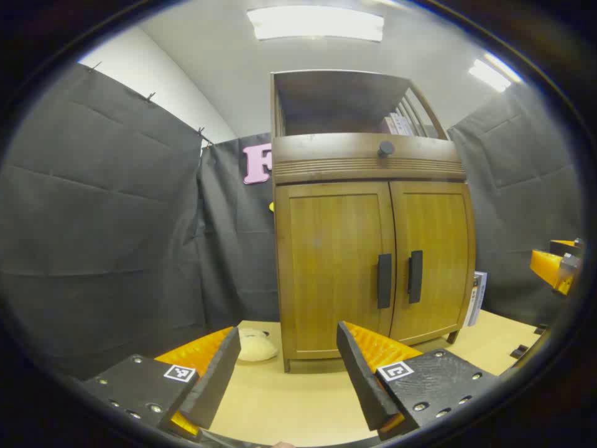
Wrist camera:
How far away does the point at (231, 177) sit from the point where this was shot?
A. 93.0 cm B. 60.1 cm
A. 93.0 cm
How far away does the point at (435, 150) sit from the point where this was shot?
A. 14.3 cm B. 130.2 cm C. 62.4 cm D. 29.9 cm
D. 29.9 cm
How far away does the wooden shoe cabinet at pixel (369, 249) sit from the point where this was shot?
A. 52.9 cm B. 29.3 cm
B. 29.3 cm
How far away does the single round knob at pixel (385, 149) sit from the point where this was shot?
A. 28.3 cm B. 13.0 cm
A. 28.3 cm
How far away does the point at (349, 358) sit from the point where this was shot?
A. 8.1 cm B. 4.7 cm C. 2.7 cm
A. 8.1 cm
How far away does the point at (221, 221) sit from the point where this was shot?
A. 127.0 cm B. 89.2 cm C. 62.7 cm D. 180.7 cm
B. 89.2 cm
